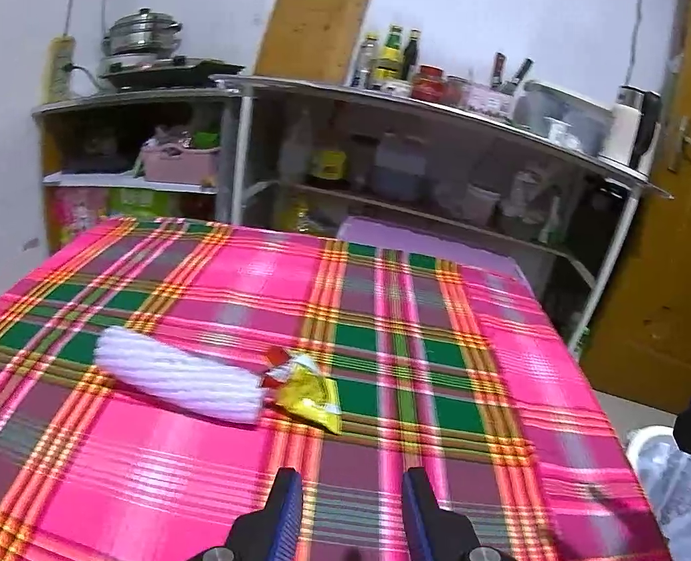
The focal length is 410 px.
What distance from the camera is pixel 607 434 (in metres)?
0.27

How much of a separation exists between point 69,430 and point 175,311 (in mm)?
149

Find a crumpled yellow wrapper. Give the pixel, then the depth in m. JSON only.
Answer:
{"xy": [310, 398], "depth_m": 0.239}

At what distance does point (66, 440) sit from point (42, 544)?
71 millimetres

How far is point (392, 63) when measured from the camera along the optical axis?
119.6 centimetres

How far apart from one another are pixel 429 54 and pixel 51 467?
142.5 cm

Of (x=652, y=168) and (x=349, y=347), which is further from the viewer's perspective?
(x=652, y=168)

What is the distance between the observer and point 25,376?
228mm

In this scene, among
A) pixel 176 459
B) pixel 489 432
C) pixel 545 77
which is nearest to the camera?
pixel 176 459

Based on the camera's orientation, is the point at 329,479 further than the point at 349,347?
No

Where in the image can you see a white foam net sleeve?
(183, 382)

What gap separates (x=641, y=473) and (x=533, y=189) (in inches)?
38.91

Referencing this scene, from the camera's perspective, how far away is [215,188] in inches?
40.43

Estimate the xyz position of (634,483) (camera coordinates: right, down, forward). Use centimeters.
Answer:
(21.9, 13.8, 22.3)

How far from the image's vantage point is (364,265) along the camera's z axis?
0.48 meters

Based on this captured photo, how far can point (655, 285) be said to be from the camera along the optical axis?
1.03 metres

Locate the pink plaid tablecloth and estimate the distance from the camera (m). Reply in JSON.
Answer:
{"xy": [47, 440], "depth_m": 0.185}

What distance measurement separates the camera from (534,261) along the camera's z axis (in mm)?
1379

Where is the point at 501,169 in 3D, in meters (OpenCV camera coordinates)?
(0.514, -0.396, 1.293)

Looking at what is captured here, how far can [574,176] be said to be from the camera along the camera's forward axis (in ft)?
4.06
